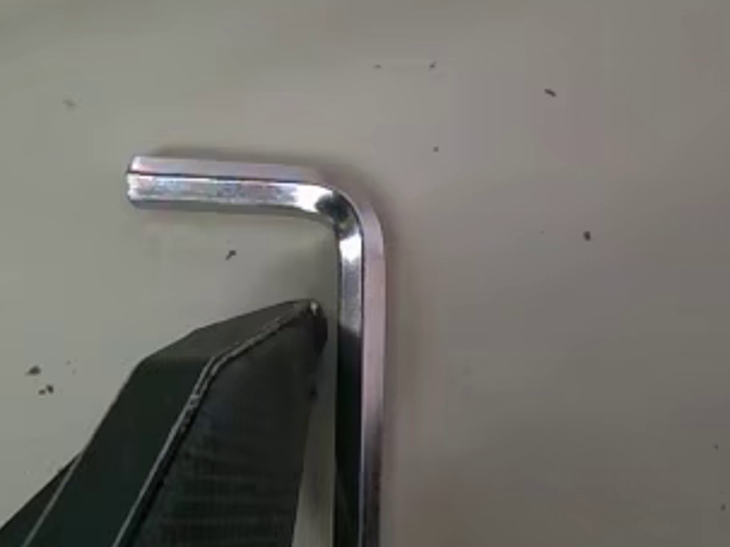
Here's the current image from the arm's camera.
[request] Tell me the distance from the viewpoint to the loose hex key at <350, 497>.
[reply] 4in
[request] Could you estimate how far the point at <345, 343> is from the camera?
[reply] 4in
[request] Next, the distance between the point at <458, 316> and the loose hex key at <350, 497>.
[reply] 1in
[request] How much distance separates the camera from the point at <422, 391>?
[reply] 4in
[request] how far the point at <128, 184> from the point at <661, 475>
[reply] 3in
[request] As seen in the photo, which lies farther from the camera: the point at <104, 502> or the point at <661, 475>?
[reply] the point at <661, 475>
